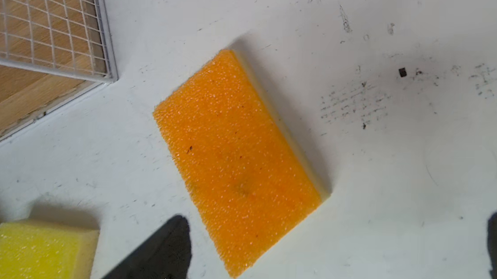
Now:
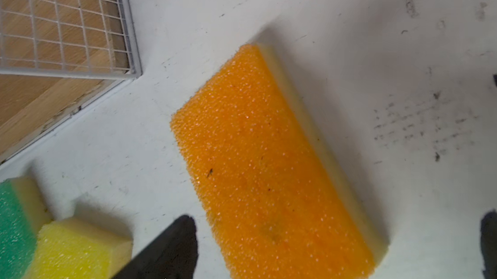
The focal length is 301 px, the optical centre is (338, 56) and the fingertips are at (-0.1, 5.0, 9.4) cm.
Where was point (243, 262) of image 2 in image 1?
[218, 216]
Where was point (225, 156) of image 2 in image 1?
[204, 135]
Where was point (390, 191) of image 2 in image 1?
[332, 153]
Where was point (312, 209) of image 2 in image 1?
[276, 166]
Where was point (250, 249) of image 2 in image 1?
[224, 205]
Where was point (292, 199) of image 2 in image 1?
[259, 161]
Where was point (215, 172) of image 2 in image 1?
[194, 149]
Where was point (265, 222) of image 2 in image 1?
[237, 181]
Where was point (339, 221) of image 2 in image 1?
[297, 172]
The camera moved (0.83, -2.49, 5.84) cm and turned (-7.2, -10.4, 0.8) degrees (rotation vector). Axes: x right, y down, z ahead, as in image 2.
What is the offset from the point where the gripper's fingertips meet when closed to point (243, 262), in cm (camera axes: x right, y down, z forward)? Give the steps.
In image 1: (218, 216)
Lens distortion: small
With the camera's turn undone = (218, 216) rotated by (7.2, 10.4, -0.8) degrees = (284, 165)
Shift in y = 165 - 262 = -97 px
Pixels from centre = 165 - 56 = 109 px
Depth = (focal length * move down - pixels from centre * move ahead) / shift = (301 * (-2.49) - 109 * 5.84) / (-97) = (-749.49 - 636.56) / (-97) = -1386.05 / (-97) = 14.3 cm
Right of the camera ~ -4.5 cm
Down from the camera ~ 9.2 cm
From the fingertips = (right, down, depth) - fingertips = (-4.5, 9.2, 14.3) - (-0.1, 5.0, 9.4) = (-4.4, 4.2, 4.9) cm
Between the fingers? no
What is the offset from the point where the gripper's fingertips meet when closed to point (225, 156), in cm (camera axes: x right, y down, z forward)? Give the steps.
In image 1: (204, 135)
Lens distortion: small
With the camera's turn undone = (204, 135) rotated by (7.2, 10.4, -0.8) degrees = (268, 93)
Shift in y = 93 - 156 = -63 px
Pixels from centre = 93 - 56 = 37 px
Depth = (focal length * move down - pixels from centre * move ahead) / shift = (301 * (-2.49) - 37 * 5.84) / (-63) = (-749.49 - 216.08) / (-63) = -965.57 / (-63) = 15.3 cm
Right of the camera ~ -5.7 cm
Down from the camera ~ 4.7 cm
From the fingertips = (right, down, depth) - fingertips = (-5.7, 4.7, 15.3) - (-0.1, 5.0, 9.4) = (-5.6, -0.3, 5.9) cm
Between the fingers? no
